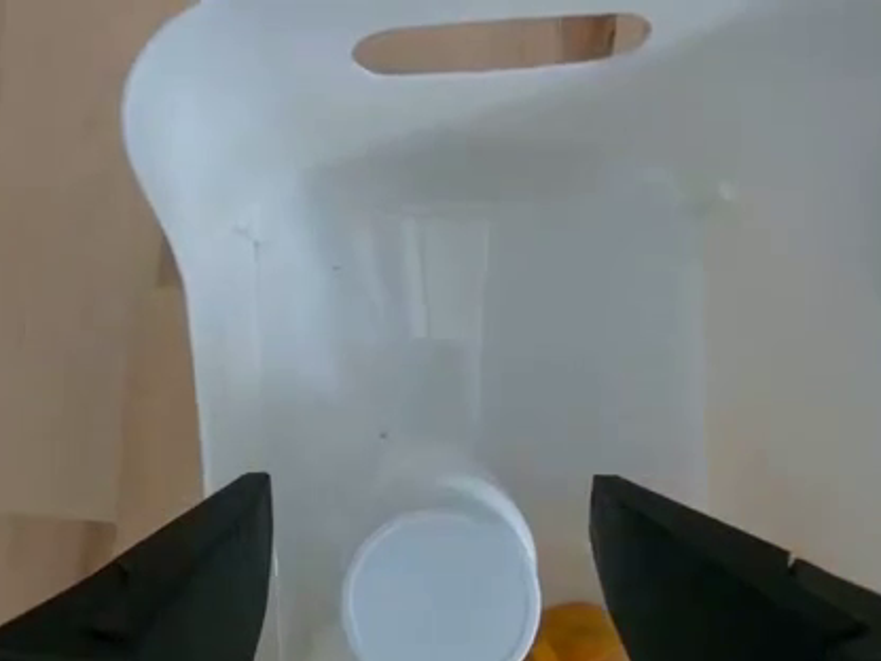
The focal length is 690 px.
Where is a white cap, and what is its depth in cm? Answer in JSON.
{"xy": [441, 594], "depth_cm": 11.6}
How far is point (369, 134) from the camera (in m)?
0.18
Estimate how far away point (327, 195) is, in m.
0.19
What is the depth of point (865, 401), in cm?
12.9
